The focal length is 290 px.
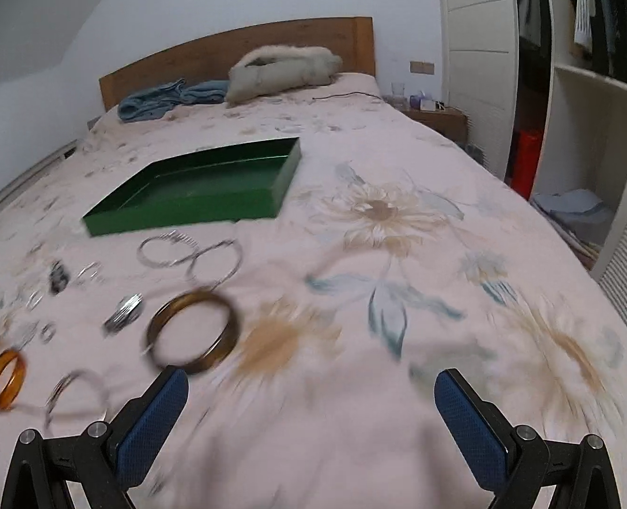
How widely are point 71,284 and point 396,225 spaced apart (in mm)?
367

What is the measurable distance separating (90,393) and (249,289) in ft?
0.504

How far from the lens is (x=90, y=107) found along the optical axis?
1.535 m

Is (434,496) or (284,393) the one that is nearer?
(434,496)

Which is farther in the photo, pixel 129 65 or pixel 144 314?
pixel 129 65

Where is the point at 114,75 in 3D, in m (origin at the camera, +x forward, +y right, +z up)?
(1.398, -1.375, 1.314)

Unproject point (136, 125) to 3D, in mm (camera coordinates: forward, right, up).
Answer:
(1263, -956, 731)

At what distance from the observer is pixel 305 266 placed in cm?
23.6

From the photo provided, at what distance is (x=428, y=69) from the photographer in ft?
5.025

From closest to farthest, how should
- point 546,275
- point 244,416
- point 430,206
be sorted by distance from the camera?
point 244,416 → point 546,275 → point 430,206

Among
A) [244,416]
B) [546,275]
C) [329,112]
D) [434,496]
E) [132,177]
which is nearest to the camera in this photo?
[434,496]

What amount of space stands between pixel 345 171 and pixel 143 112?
149.8 cm

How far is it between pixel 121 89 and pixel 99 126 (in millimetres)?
413

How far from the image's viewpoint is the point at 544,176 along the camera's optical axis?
95.9cm

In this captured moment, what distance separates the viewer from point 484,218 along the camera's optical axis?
272 millimetres

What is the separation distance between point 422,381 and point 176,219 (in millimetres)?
301

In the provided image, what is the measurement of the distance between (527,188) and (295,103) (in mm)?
1123

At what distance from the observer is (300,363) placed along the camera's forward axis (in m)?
0.163

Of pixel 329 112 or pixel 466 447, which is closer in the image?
pixel 466 447

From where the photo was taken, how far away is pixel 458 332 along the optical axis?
16.4 centimetres

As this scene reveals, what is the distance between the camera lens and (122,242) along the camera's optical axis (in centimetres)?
31.2

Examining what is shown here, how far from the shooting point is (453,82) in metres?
1.459

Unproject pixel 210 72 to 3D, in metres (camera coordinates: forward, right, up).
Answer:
(1.492, -0.635, 1.161)
